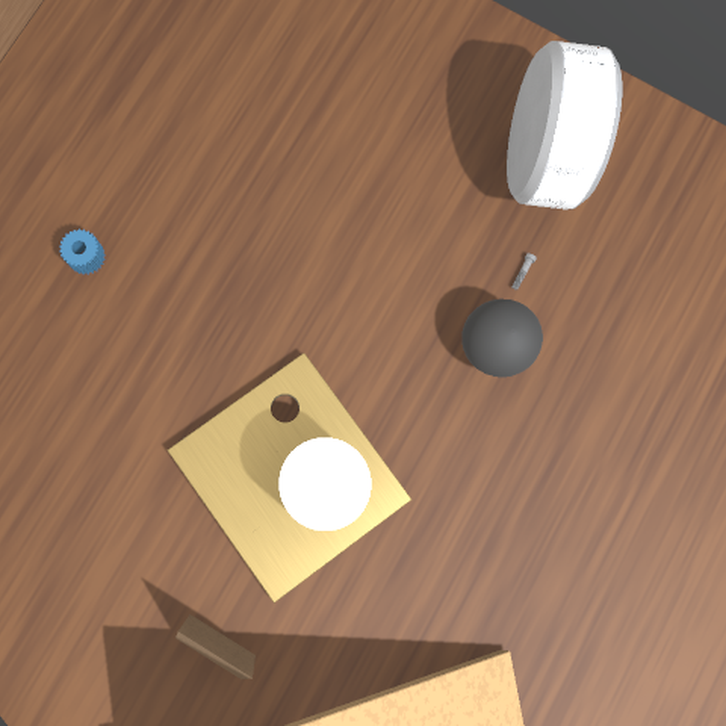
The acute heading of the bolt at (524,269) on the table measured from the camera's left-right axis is 62 degrees.
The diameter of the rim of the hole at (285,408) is 0.6 in.
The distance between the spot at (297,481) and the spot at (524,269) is 7.3 in.
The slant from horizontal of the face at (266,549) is 0 degrees.
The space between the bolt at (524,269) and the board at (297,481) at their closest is 4.8 in.
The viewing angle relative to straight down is 11 degrees.
